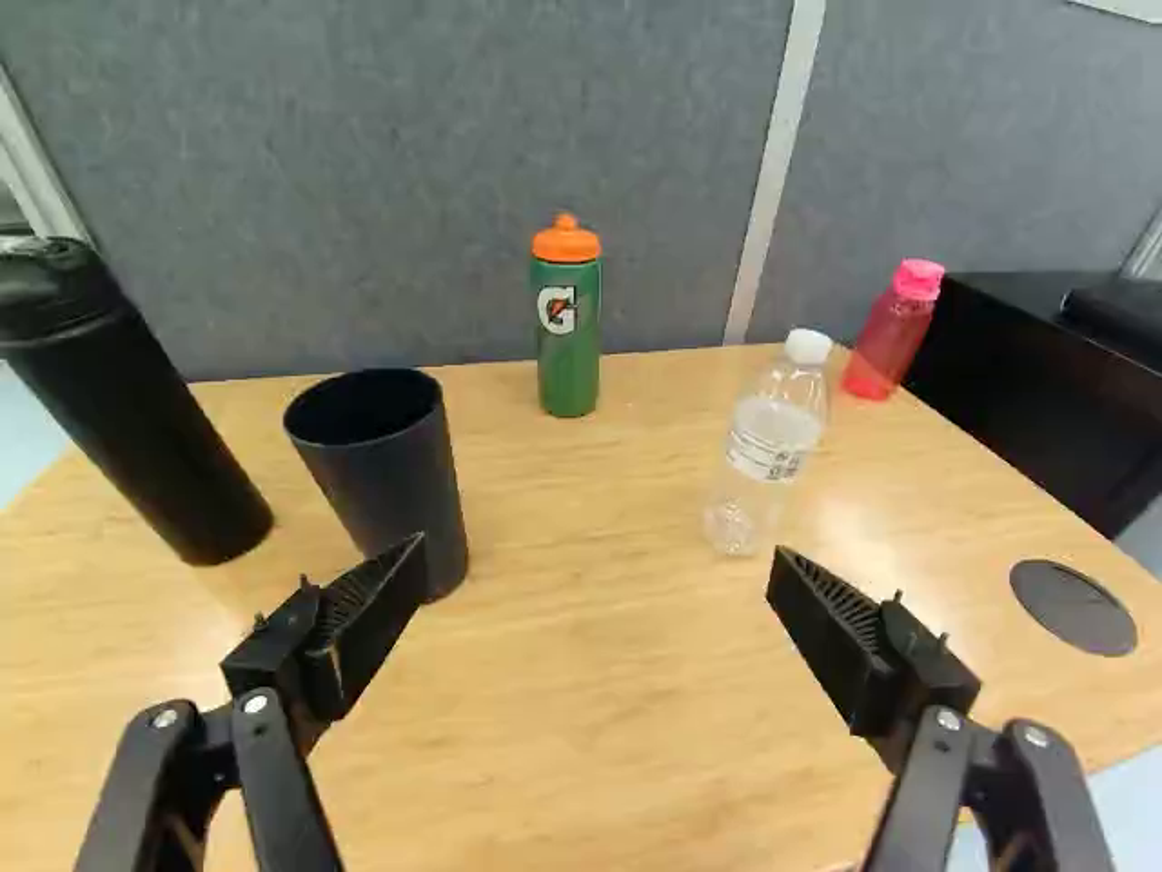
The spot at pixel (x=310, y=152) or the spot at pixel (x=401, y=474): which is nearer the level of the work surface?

The spot at pixel (x=401, y=474)

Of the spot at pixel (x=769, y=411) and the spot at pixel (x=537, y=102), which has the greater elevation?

The spot at pixel (x=537, y=102)

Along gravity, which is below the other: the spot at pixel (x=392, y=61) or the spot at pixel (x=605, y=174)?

The spot at pixel (x=605, y=174)

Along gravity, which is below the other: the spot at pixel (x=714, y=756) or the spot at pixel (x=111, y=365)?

The spot at pixel (x=714, y=756)

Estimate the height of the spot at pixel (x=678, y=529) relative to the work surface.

0.0 centimetres

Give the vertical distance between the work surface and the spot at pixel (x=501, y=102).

30.8 centimetres

